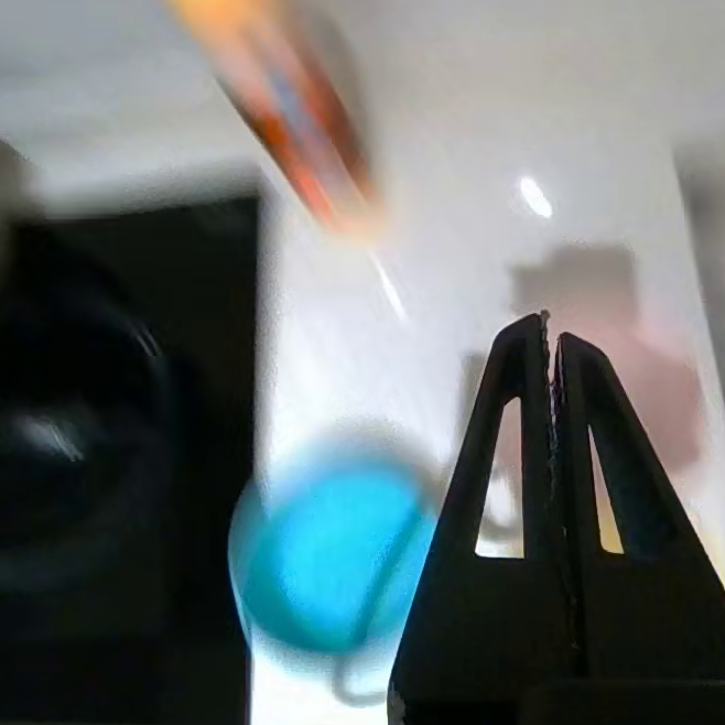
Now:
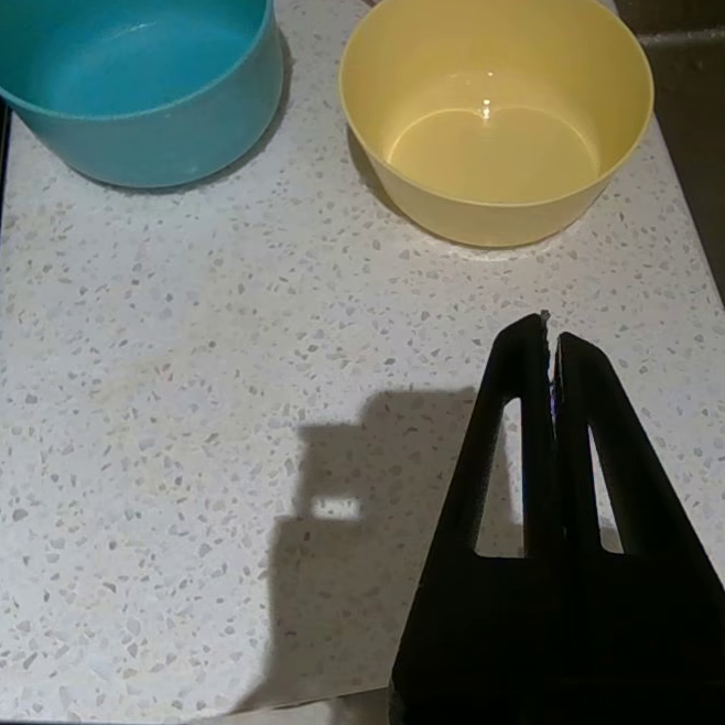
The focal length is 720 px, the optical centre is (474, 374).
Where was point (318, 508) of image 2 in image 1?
out of view
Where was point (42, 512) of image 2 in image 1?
out of view
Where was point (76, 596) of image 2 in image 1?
out of view
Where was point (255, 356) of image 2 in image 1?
out of view
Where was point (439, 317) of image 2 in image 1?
out of view
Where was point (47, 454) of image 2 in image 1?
out of view
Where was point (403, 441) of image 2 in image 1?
out of view
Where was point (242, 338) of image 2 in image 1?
out of view
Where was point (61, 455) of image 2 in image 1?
out of view
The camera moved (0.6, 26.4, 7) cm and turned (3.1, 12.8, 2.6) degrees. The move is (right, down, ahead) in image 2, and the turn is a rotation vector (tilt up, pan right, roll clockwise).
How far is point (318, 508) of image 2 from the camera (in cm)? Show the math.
Match in image 1: out of view, so can't triangulate
Depth ≈ 26.1 cm
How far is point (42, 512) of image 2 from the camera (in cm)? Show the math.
Match in image 1: out of view, so can't triangulate
Depth ≈ 25.7 cm
